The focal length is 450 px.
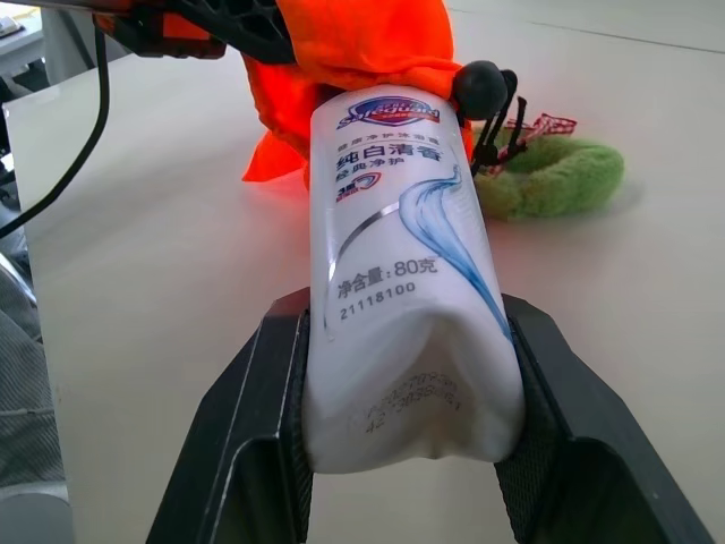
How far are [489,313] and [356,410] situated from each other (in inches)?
0.93

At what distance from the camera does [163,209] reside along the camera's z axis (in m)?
0.263

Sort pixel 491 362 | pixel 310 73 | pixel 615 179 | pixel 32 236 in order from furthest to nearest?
1. pixel 32 236
2. pixel 615 179
3. pixel 310 73
4. pixel 491 362

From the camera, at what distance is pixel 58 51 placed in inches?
34.98

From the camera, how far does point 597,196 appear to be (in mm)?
185

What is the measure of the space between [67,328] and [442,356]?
0.700ft

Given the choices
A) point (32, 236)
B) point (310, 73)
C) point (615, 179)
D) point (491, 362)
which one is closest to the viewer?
point (491, 362)

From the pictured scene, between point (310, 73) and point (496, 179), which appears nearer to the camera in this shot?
point (310, 73)

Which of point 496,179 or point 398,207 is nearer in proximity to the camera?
point 398,207

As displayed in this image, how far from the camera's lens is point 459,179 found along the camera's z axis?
94mm

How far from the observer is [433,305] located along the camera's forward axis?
0.198ft

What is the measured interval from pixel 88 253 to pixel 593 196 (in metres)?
0.260

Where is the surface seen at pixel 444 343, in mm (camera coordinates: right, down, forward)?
(12, 10, 62)

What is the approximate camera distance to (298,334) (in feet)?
0.235

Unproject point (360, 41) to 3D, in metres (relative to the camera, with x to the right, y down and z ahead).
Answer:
(0.001, -0.061, 0.119)

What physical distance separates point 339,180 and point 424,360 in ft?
0.150

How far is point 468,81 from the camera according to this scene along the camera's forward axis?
12.6 cm

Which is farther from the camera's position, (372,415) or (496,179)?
(496,179)

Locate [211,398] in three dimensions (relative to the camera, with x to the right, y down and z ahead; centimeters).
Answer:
(-2.0, 1.8, 6.2)

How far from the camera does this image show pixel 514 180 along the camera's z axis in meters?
0.194

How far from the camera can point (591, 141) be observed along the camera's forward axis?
0.197 m
